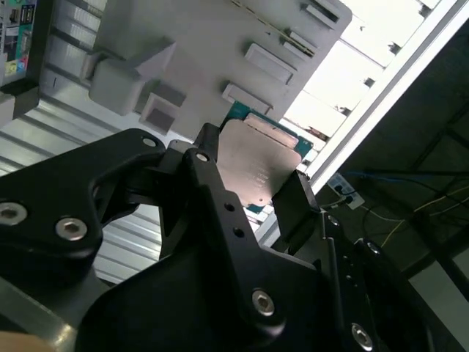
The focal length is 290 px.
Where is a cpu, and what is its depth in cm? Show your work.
Pixel: (260, 165)
Edge pixels: (219, 139), (285, 180)
Size in the image = √((285 - 219)² + (180 - 139)²) = 78 px
True size ≈ 4.1 cm
Depth = focal length · true size / size in the image = 290 · 4.1 / 78 = 15.2 cm
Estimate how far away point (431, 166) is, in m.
1.27
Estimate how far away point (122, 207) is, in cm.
10.0
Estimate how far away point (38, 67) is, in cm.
30.8
